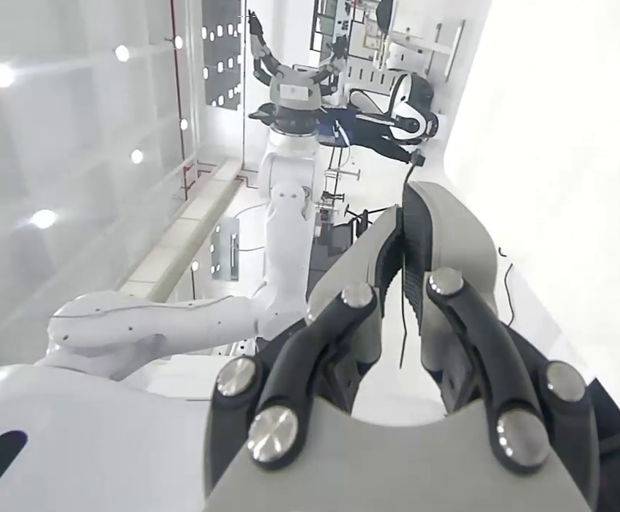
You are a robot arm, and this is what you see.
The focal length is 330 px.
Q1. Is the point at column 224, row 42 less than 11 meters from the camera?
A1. yes

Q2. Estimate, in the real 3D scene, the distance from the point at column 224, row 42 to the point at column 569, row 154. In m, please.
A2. 7.99 meters

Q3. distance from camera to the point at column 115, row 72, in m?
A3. 6.01 meters

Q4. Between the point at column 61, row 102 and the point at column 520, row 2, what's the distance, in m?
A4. 6.53 meters

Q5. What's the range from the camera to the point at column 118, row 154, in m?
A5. 6.50 meters

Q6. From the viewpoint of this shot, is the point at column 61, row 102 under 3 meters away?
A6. no

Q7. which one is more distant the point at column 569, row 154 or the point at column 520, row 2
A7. the point at column 520, row 2

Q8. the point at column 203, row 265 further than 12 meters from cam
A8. no

